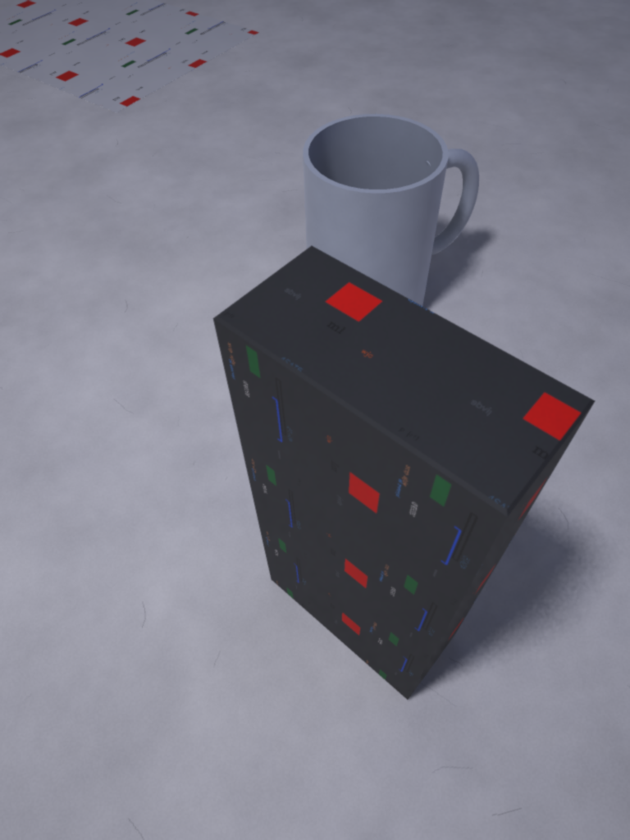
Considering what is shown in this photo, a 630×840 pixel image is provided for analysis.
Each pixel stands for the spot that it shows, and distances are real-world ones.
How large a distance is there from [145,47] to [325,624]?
639 mm

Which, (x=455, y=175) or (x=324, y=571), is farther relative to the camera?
(x=455, y=175)

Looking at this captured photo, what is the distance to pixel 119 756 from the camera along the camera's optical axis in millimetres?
242

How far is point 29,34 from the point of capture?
0.66 metres

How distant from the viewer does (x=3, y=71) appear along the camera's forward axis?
1.980ft

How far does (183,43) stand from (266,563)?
0.60m

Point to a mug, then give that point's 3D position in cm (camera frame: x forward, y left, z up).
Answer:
(383, 217), at (30.3, -3.5, 10.4)

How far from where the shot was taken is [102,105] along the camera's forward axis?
558mm

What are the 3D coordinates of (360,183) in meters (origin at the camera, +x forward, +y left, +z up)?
(0.368, -0.028, 0.148)

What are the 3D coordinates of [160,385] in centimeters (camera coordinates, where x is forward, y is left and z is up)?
(35.6, 9.4, 2.1)

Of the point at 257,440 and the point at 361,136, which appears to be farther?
the point at 361,136

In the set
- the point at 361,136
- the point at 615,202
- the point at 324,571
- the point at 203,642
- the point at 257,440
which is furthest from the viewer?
the point at 615,202

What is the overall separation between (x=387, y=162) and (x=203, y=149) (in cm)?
22.3

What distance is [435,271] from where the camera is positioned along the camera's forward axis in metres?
0.41

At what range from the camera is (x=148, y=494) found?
313mm

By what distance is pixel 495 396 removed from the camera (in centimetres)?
12.6

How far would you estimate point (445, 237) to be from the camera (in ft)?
1.26

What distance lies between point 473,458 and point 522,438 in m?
0.01
